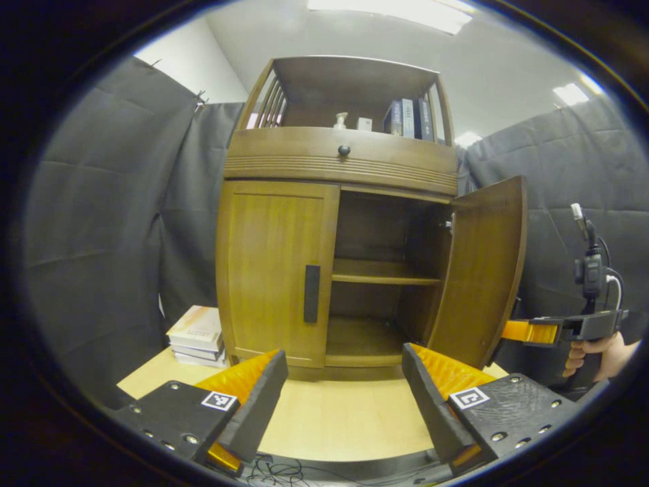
1. Distance of pixel 161,239 relative to pixel 186,255?
(A) 6.1 centimeters
(B) 9.2 centimeters
(C) 4.1 centimeters
(D) 13.8 centimeters
D
2. Distance of pixel 174,318 relative to pixel 426,392?
(A) 94.4 centimeters
(B) 55.3 centimeters
(C) 275.1 centimeters
(D) 161.2 centimeters
A
3. Distance of pixel 203,185 relative to pixel 423,366?
(A) 40.0 centimeters
(B) 84.8 centimeters
(C) 18.9 centimeters
B
4. Range to pixel 203,185?
(A) 31.7 centimeters
(B) 69.2 centimeters
B
5. Which is at less depth: pixel 426,392 or pixel 186,255?
(A) pixel 186,255
(B) pixel 426,392
B
6. what depth is pixel 161,239 at
(A) 94.4 centimeters
(B) 132.6 centimeters
(C) 67.2 centimeters
(D) 47.9 centimeters
C
7. How far off is pixel 209,108 from whoever took this picture?
(A) 46.8 centimeters
(B) 67.0 centimeters
B
